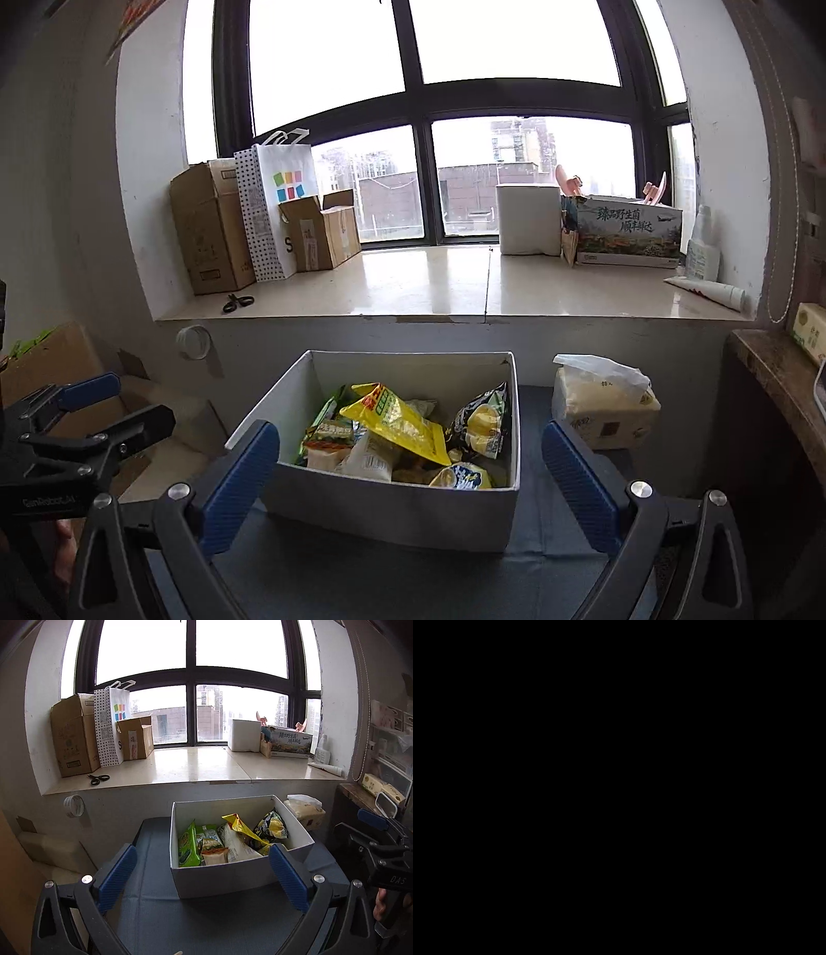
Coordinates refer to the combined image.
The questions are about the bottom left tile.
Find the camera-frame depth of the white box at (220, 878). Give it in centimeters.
25.2 cm
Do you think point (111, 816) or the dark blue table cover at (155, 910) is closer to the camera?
the dark blue table cover at (155, 910)
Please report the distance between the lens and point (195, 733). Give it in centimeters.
97.8 cm
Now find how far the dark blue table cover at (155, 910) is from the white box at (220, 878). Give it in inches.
6.2 in
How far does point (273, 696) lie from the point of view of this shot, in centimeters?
92.0 cm
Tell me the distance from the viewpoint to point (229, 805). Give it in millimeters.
429 mm
